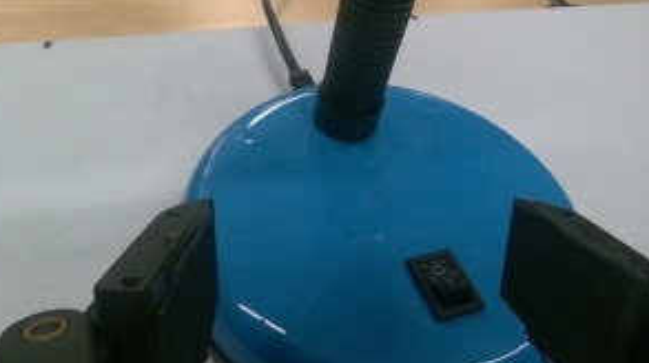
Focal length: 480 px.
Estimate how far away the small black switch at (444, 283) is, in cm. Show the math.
Actual span: about 1.9 cm
Edge pixels: (428, 256), (462, 313)
Span in pixels = sqrt((462 - 428)^2 + (313 - 256)^2) = 66 px
Depth = focal length * actual span / span in pixels = 480 * 1.9 / 66 = 13.8 cm
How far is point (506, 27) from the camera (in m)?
0.287
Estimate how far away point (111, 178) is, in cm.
18.6
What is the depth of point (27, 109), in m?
0.205
